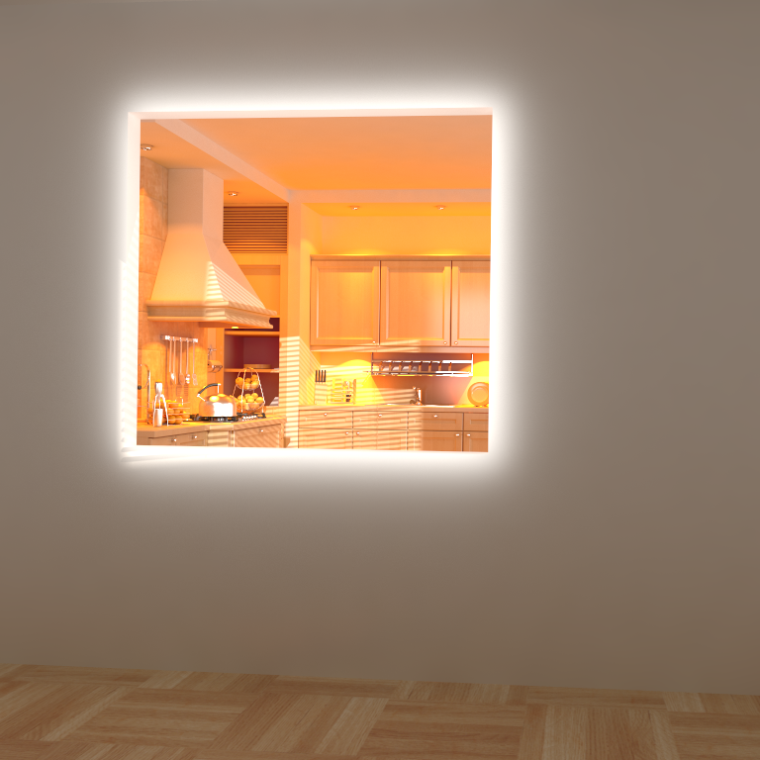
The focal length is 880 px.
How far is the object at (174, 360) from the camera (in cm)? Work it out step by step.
Opposite edges: (175, 338), (176, 384)
Actual size ~ 31.6 cm
Size in the image = sqrt((176 - 175)**2 + (384 - 338)**2) = 46 px
Depth = focal length * actual size / size in the image = 880 * 31.6 / 46 = 604.5 cm
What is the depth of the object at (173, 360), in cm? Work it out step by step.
Opposite edges: (173, 336), (174, 383)
Actual size ~ 31.6 cm
Size in the image = sqrt((174 - 173)**2 + (383 - 336)**2) = 47 px
Depth = focal length * actual size / size in the image = 880 * 31.6 / 47 = 591.7 cm
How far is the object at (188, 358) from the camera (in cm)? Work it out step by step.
Opposite edges: (189, 338), (188, 383)
Actual size ~ 32.2 cm
Size in the image = sqrt((189 - 188)**2 + (383 - 338)**2) = 45 px
Depth = focal length * actual size / size in the image = 880 * 32.2 / 45 = 629.7 cm
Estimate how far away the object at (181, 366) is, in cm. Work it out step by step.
Opposite edges: (182, 338), (182, 384)
Actual size ~ 32.5 cm
Size in the image = 384 - 338 = 46 px
Depth = focal length * actual size / size in the image = 880 * 32.5 / 46 = 621.7 cm
